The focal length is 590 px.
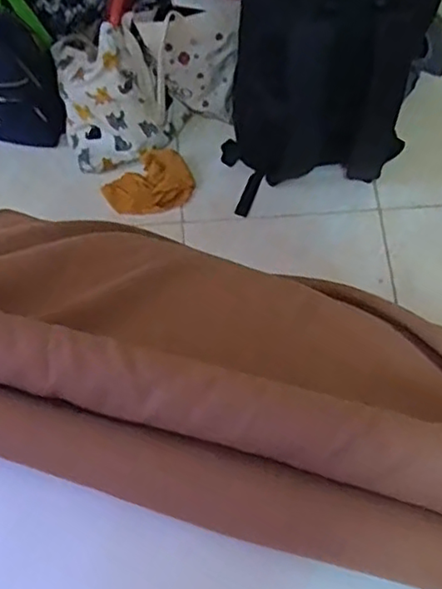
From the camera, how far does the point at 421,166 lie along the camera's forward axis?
1217mm

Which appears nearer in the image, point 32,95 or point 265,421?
point 265,421

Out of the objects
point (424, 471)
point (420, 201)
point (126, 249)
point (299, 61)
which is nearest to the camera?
point (424, 471)

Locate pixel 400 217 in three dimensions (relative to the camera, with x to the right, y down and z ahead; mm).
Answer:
(355, -149, 1181)

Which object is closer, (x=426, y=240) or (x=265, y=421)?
(x=265, y=421)

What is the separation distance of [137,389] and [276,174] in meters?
0.923

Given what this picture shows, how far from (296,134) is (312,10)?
0.193 metres

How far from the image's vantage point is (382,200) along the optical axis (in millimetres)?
1190

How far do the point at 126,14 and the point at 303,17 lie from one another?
1.138 feet

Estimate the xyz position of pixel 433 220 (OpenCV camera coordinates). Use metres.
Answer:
(0.420, -0.145, 1.181)

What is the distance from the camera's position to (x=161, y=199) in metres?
1.195

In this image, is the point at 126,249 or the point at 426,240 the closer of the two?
the point at 126,249

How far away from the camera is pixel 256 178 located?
1210 mm

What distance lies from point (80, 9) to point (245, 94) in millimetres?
388

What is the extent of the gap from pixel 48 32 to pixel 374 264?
809 millimetres

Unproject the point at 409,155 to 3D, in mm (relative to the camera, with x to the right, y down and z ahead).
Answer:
(381, -278, 1225)

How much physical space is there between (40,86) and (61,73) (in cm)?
4.6

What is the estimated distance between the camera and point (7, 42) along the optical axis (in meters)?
1.054

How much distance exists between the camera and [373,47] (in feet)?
3.030

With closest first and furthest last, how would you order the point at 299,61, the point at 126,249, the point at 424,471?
the point at 424,471 < the point at 126,249 < the point at 299,61

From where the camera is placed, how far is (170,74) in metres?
1.135

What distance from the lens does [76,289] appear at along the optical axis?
364 millimetres

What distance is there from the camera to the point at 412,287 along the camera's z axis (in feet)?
3.645
